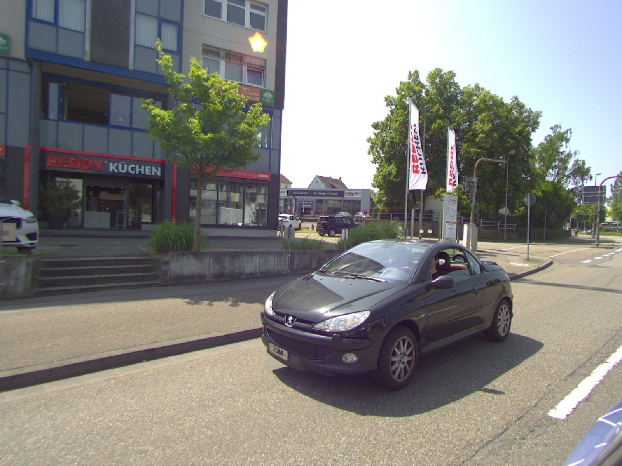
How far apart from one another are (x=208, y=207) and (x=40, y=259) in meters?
17.0

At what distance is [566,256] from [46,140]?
26.5 m

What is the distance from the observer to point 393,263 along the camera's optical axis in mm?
5982

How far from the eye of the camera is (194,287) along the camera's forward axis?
858 cm

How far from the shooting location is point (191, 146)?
31.4 ft

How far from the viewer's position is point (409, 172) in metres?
18.2

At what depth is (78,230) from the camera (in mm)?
18008

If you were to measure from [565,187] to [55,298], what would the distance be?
7171 centimetres

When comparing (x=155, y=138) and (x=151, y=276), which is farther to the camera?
(x=155, y=138)

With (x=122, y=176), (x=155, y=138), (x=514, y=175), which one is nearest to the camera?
(x=155, y=138)

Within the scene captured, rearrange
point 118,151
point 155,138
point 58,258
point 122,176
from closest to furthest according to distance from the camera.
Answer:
point 58,258 → point 155,138 → point 118,151 → point 122,176

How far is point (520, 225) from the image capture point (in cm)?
4874

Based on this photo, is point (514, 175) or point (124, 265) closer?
point (124, 265)

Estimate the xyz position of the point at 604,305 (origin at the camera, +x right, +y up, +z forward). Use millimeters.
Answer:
(5861, -1390, 7884)

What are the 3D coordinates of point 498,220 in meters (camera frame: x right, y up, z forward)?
(22.12, 1.43, 46.23)

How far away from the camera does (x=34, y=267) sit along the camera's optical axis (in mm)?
7476

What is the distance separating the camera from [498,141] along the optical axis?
4579 centimetres

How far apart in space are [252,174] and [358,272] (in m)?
17.8

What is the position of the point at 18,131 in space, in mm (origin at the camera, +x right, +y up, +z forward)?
(-12891, 4307, 16622)

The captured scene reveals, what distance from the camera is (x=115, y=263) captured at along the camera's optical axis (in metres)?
8.90

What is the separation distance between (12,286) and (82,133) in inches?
521

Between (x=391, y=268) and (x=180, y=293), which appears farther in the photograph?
(x=180, y=293)

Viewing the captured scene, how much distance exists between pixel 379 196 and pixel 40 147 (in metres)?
49.5
